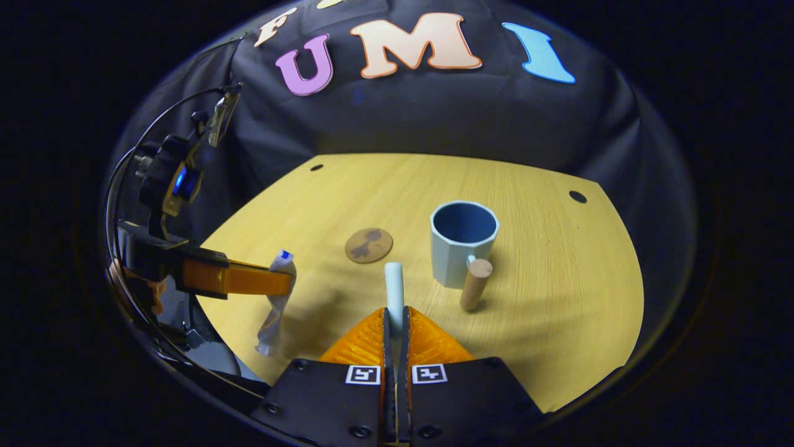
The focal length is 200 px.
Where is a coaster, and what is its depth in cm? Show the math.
Position in the image: (368, 244)
Edges: (345, 245), (392, 245)
Apparent span = 392 - 345 = 47 px
True span ≈ 7.5 cm
Distance from the camera = focal length × true span / apparent span = 200 × 7.5 / 47 = 31.9 cm
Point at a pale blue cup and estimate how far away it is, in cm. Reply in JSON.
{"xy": [461, 248], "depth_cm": 16.4}
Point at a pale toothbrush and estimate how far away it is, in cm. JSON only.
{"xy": [394, 287], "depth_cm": 13.4}
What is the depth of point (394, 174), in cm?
50.6
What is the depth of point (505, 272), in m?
0.22
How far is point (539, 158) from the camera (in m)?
0.45
